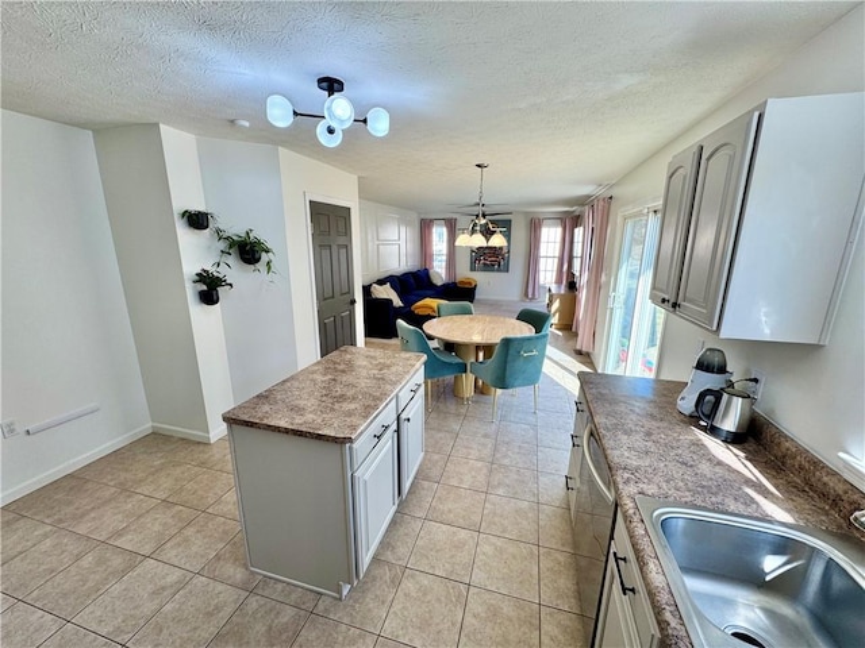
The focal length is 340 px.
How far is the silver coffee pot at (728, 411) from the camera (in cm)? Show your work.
Edges: (695, 411), (753, 411)
Physical size ≈ 22.3 cm
Size in pixels = 753 − 695 = 58 px
Distance from the camera = focal length × physical size / size in pixels = 340 × 22.3 / 58 = 130.7 cm
